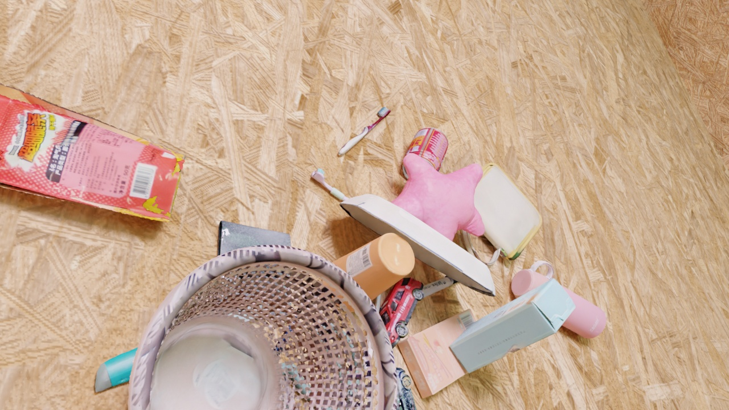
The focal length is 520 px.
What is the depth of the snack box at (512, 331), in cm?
73.2
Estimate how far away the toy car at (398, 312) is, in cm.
74.1
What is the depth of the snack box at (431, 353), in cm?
78.4
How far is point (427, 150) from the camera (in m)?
0.907
